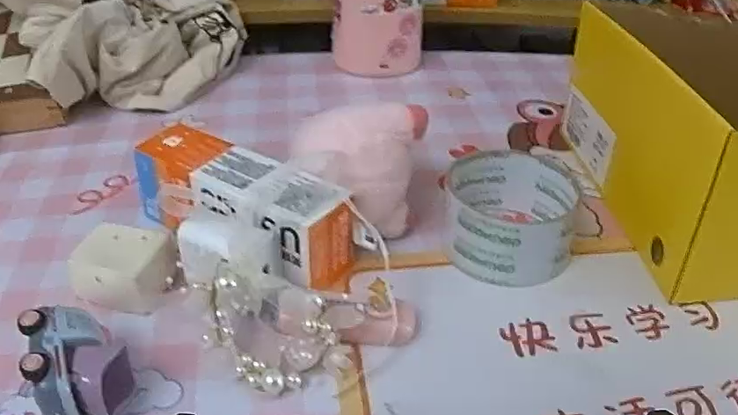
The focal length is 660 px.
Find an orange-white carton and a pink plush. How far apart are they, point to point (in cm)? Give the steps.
Orange-white carton: pixel (257, 199), depth ≈ 34.3 cm
Pink plush: pixel (367, 159), depth ≈ 36.3 cm
Gap across the image ≈ 6.2 cm
Depth gap = 36.3 - 34.3 = 2.0 cm
Straight-line distance = √(gap across the image² + depth gap²) = √(6.2² + 2.0²) = 6.5 cm
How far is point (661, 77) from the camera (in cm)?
37.2
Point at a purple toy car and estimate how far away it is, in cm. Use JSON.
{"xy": [76, 367], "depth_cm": 26.3}
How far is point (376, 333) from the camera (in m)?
0.333
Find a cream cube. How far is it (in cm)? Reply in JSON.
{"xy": [120, 266], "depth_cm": 32.9}
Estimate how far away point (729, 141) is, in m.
0.311
